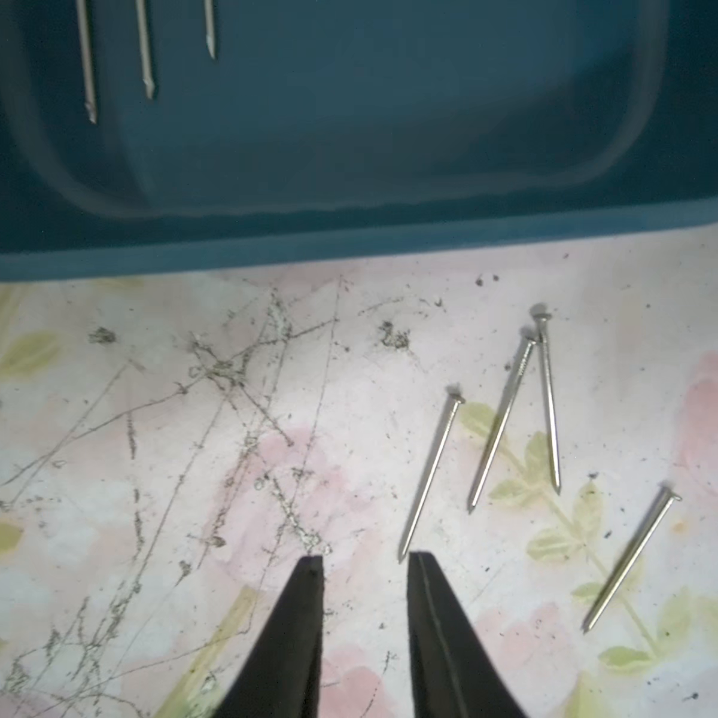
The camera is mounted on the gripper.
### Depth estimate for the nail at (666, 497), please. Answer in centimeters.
17.7

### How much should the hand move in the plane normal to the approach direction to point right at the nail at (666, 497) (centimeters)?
13.1 right, then 4.5 down

